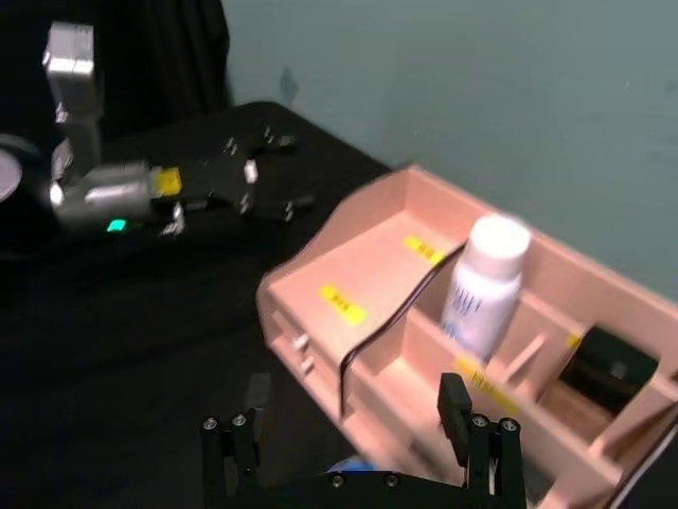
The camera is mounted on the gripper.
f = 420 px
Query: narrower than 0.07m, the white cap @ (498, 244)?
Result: Yes.
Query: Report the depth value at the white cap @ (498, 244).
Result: 24.5cm.
